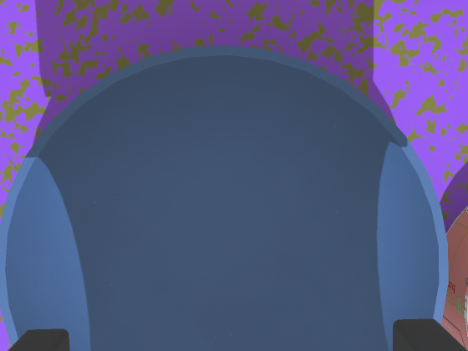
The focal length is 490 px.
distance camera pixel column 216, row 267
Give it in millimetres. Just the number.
191
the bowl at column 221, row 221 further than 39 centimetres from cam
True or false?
false
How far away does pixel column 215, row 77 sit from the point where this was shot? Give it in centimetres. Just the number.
16
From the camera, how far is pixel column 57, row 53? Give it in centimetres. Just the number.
18
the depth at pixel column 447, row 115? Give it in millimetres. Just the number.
190
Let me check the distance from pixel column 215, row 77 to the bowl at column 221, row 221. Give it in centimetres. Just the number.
6
